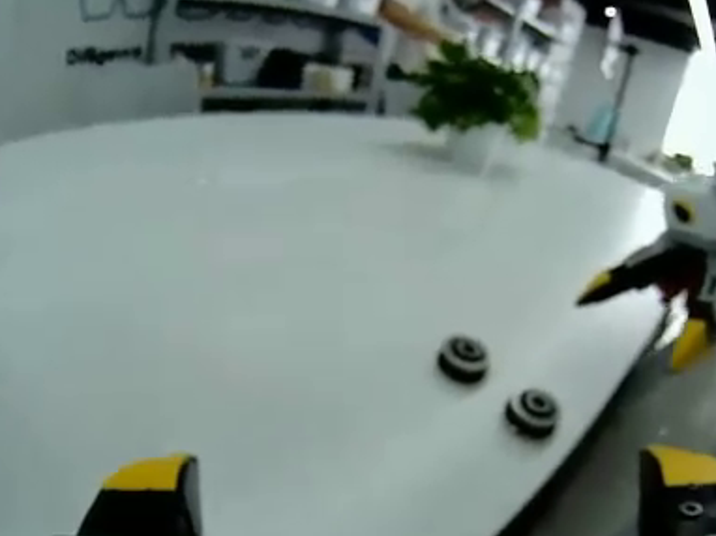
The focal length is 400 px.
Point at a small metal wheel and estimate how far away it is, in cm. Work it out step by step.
Position in the image: (463, 360)
Endpoints: (437, 359), (488, 359)
Span in pixels = 488 - 437 = 51 px
Real span ≈ 4.1 cm
Depth = focal length · real span / span in pixels = 400 · 4.1 / 51 = 32.2 cm
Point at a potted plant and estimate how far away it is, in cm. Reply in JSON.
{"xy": [475, 98], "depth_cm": 86.4}
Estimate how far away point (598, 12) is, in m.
3.894
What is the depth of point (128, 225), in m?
0.397
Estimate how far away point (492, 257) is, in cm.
52.8
